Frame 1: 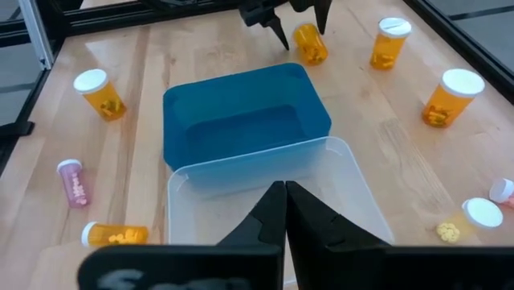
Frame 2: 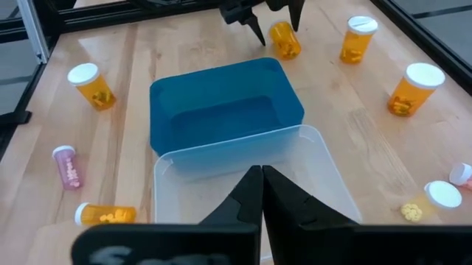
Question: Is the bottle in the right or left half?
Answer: left

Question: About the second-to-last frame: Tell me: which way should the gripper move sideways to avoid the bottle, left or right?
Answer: right

